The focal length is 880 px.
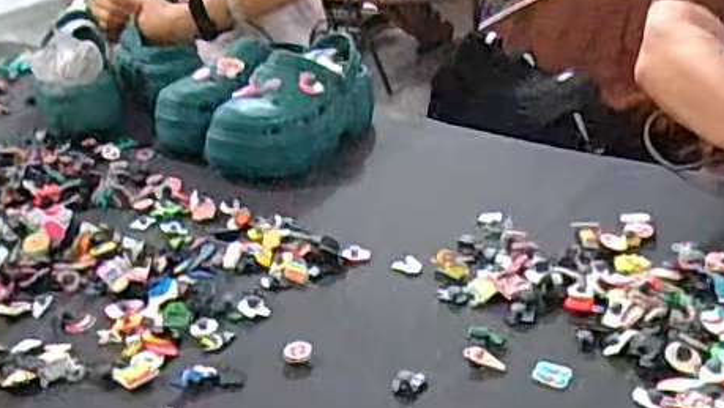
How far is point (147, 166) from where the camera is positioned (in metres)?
1.041

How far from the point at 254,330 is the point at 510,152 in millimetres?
442

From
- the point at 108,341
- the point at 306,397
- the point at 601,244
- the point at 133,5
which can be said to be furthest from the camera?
the point at 133,5

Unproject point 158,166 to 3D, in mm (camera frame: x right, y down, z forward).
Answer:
(-241, -45, 1036)

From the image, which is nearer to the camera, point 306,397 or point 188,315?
point 306,397

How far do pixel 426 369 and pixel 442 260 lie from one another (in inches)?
6.03

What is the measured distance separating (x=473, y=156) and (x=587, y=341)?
1.235 ft

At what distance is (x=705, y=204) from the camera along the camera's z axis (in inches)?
34.47

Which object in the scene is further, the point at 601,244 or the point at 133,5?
the point at 133,5

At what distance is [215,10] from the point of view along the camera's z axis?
125.3 centimetres

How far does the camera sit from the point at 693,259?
0.787 meters

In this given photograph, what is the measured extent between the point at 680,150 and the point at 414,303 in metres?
0.491

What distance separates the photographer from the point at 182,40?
4.005 ft

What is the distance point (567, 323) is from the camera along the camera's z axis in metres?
0.713

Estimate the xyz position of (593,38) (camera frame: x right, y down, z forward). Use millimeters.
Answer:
(454, -324, 1739)

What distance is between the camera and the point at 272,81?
1013 millimetres

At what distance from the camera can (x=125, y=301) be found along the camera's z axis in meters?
0.764

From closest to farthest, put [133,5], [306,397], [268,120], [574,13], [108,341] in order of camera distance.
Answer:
[306,397] → [108,341] → [268,120] → [133,5] → [574,13]

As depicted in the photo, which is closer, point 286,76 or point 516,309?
point 516,309

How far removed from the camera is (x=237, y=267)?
0.816 metres

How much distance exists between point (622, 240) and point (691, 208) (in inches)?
3.69

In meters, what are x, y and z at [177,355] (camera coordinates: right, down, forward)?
(-0.147, 0.120, 0.696)

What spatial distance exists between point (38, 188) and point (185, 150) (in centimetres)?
17.9
